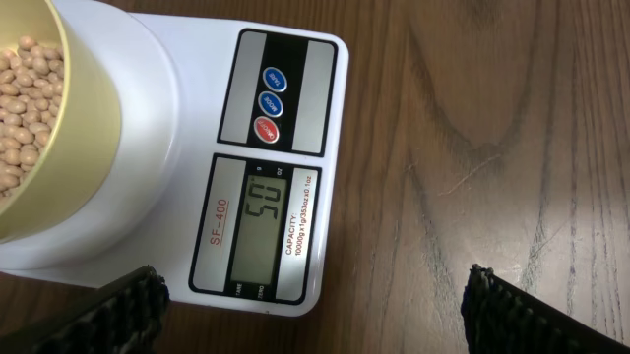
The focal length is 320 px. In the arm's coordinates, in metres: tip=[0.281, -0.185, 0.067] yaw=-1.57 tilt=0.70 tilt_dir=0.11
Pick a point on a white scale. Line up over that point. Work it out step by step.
White scale: at (207, 209)
Where the gripper would land: (328, 275)
Error right in the image: about -0.058 m
Error up in the image: about 0.032 m
Image right, in the arm's axes = (cos(yaw), sin(yaw)) = (cos(-1.57), sin(-1.57)) = (0.001, -1.000)
Image up, in the arm's axes = (-sin(yaw), cos(yaw)) = (1.000, 0.001)
Move = error right * image right + error up * image up = -0.058 * (0.001, -1.000) + 0.032 * (1.000, 0.001) = (0.032, 0.058) m
New position = tip + move = (0.281, -0.185) + (0.032, 0.058) = (0.313, -0.127) m
Length of the move = sqrt(0.032^2 + 0.058^2) = 0.066 m
Lined up to begin with (within 0.02 m)? 0.066 >= 0.02, so no
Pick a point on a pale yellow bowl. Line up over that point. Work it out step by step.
Pale yellow bowl: at (69, 173)
Where the gripper would land: (328, 275)
Error right in the image: about -0.091 m
Error up in the image: about 0.038 m
Image right, in the arm's axes = (cos(yaw), sin(yaw)) = (cos(-1.57), sin(-1.57)) = (0.001, -1.000)
Image up, in the arm's axes = (-sin(yaw), cos(yaw)) = (1.000, 0.001)
Move = error right * image right + error up * image up = -0.091 * (0.001, -1.000) + 0.038 * (1.000, 0.001) = (0.038, 0.091) m
New position = tip + move = (0.281, -0.185) + (0.038, 0.091) = (0.319, -0.094) m
Length of the move = sqrt(0.038^2 + 0.091^2) = 0.099 m
Lined up to begin with (within 0.02 m)? 0.099 >= 0.02, so no
